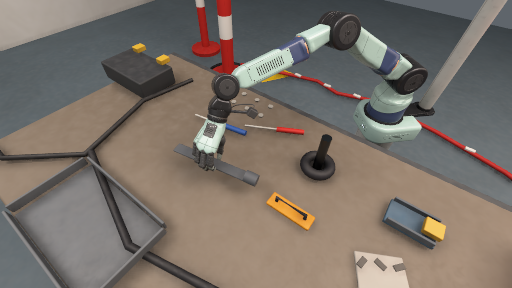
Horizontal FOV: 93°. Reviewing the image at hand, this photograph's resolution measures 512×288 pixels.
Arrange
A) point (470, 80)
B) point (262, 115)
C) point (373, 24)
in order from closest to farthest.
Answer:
1. point (262, 115)
2. point (470, 80)
3. point (373, 24)

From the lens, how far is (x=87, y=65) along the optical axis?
2729 mm

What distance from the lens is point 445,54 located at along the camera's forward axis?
3074 mm

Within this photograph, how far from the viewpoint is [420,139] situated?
2.076 metres

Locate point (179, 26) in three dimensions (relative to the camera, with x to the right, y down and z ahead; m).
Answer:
(-1.071, -1.645, 3.448)

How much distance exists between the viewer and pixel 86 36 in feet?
10.458

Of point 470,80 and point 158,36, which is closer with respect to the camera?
point 470,80

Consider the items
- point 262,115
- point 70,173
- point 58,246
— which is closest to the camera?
point 58,246

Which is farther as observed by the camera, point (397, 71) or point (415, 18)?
point (415, 18)

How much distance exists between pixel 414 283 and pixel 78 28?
435.1 centimetres

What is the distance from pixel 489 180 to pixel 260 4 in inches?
149.87

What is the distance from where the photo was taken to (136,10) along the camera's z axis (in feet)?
12.457

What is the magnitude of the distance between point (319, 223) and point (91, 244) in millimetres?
650

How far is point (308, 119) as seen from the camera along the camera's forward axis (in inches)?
41.47

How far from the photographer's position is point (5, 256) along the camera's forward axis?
1390 mm

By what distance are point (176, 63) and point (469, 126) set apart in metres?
2.505

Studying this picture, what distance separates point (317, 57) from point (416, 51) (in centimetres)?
130.4

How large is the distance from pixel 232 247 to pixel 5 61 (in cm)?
362.4

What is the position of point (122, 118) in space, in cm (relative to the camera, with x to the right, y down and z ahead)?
(-54.4, -10.4, 100.3)

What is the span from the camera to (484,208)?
0.789 meters

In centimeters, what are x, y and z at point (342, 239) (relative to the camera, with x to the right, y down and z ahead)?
(25.0, 27.6, 71.2)

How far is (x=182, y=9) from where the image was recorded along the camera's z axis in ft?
12.675

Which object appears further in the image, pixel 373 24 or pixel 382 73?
pixel 373 24
